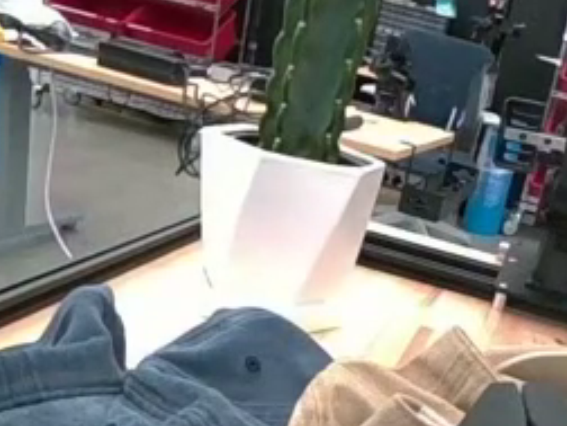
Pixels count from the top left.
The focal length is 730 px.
Find which of point (390, 109) and point (424, 246) lies farther from the camera. Reply in plain English.
In terms of distance to the camera, between point (390, 109) and point (424, 246) the larger belongs to point (390, 109).
Find which of point (113, 118) and point (250, 258) lies farther from the camera. Reply in plain English.
In terms of distance to the camera, between point (113, 118) and point (250, 258) the larger belongs to point (113, 118).
Find which of point (235, 107) and point (286, 343) lies farther from the camera. Reply in plain English.
In terms of distance to the camera, between point (235, 107) and point (286, 343) the larger belongs to point (235, 107).
